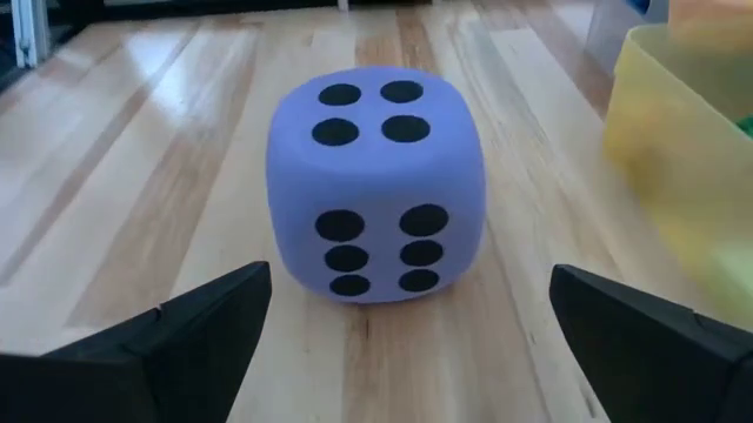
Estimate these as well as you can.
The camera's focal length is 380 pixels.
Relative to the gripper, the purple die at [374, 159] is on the left.
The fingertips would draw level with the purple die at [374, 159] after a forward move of 0.03 m.
